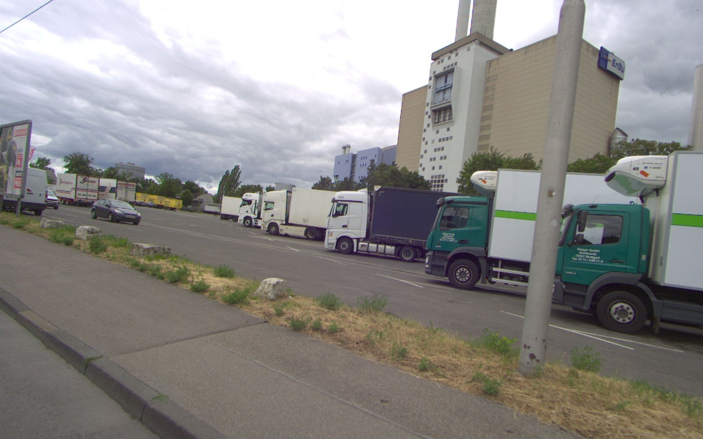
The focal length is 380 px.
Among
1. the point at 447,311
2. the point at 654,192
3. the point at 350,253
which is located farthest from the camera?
the point at 350,253

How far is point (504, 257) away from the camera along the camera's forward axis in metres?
12.0

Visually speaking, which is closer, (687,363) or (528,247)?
(687,363)

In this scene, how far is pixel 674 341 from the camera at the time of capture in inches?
298

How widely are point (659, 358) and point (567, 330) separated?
1.55 meters

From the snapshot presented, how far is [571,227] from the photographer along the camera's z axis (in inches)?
328

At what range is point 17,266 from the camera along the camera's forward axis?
6689 millimetres

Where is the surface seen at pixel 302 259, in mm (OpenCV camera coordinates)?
(-2043, 1622, 15628)

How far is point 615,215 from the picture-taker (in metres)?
8.06

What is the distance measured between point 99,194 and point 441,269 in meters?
52.1

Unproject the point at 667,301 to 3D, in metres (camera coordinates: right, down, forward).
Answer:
(6.33, 1.59, 7.49)

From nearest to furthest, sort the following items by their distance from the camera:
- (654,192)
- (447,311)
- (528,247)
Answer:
(447,311) → (654,192) → (528,247)

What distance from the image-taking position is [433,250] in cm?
1319

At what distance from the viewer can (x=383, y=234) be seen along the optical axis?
21.5 m

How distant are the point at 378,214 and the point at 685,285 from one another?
15270mm

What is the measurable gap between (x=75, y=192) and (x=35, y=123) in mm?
41905

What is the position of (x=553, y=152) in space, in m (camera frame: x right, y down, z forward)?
(2.01, -0.64, 3.77)

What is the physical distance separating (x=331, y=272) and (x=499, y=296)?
5.40 m

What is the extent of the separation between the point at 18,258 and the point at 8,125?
451 inches

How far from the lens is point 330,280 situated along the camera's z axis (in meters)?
10.4

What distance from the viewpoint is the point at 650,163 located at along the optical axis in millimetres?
8005

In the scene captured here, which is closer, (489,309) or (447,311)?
(447,311)

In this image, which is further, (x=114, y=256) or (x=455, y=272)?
(x=455, y=272)
